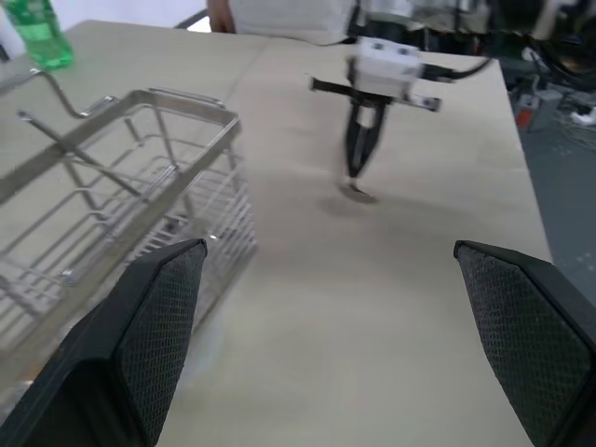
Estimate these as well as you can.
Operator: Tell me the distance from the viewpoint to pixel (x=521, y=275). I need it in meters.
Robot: 0.073
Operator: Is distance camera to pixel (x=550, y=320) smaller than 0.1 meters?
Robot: Yep.
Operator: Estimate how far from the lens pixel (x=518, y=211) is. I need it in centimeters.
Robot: 36.2
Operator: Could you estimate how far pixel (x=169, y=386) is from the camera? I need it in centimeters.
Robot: 7.3
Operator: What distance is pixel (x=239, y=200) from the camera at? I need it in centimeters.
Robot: 26.9
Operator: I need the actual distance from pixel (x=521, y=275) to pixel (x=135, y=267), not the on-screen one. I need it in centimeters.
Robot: 7.8
